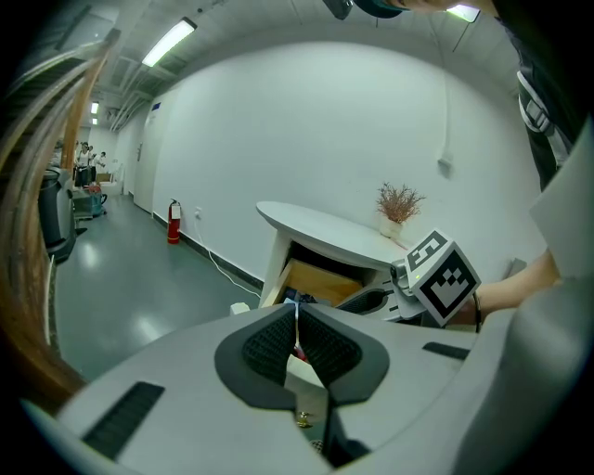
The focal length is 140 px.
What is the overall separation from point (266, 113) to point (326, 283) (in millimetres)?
1184

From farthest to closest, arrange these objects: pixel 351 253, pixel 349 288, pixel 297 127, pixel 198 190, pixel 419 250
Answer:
pixel 198 190 > pixel 297 127 > pixel 349 288 > pixel 351 253 > pixel 419 250

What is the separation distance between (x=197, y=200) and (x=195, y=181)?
203 mm

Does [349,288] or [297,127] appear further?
[297,127]

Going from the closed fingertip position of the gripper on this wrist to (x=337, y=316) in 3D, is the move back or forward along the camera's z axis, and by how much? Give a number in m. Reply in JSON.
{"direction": "back", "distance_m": 0.031}

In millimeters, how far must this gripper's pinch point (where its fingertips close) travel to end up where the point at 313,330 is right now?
29

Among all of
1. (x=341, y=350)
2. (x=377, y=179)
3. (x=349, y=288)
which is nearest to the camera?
(x=341, y=350)

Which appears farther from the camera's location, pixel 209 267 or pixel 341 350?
pixel 209 267

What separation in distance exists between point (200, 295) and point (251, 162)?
1078mm

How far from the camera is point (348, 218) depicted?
0.814m

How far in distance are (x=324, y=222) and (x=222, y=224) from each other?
3.336 feet

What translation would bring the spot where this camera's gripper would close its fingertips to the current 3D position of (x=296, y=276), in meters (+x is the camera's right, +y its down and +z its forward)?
(-0.009, 0.081, 0.316)

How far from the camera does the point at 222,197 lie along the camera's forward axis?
1.096 m

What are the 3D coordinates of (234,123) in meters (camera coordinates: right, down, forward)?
(-0.526, -0.932, 0.945)

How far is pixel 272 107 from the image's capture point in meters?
0.826

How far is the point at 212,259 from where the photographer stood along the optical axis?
1.241 m

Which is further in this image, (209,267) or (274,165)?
(209,267)

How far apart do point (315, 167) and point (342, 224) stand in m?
0.492

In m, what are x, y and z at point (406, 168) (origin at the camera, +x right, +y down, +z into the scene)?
(0.639, -0.385, 0.654)

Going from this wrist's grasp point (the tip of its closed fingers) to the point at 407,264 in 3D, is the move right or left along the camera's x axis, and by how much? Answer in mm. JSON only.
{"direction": "right", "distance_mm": 134}

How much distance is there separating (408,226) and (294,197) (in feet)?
2.411

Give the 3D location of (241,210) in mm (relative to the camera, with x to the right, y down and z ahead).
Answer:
(-431, -188, 1050)

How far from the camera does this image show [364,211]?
0.778 meters

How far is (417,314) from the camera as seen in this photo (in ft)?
0.359

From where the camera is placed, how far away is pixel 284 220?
0.298m

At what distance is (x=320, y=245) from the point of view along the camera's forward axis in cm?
23.2

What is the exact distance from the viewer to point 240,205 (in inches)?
41.17
